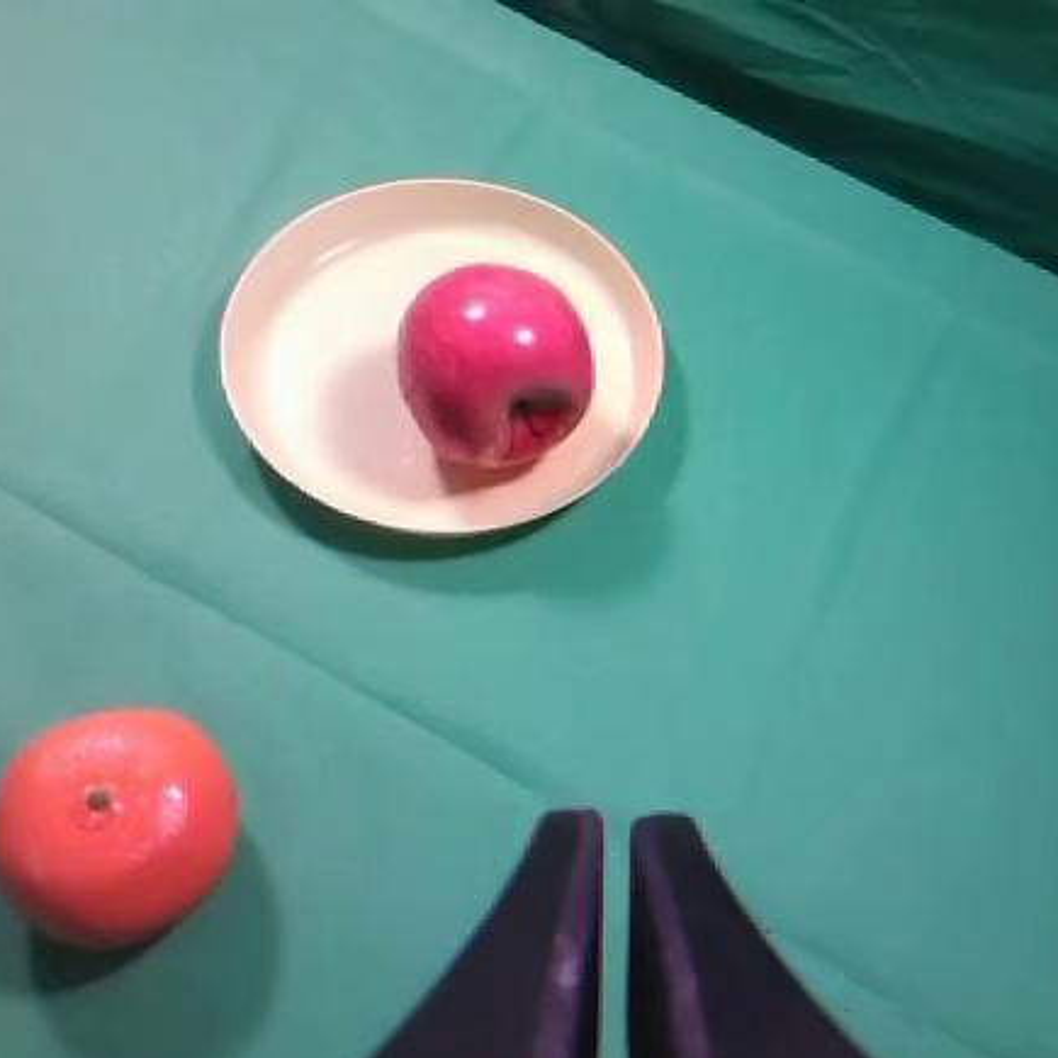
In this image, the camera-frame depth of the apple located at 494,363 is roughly 43.3 centimetres.
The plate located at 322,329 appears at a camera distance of 52.3 centimetres.
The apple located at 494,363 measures 7.3 centimetres across.
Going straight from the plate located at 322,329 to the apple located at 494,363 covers 12.7 centimetres.
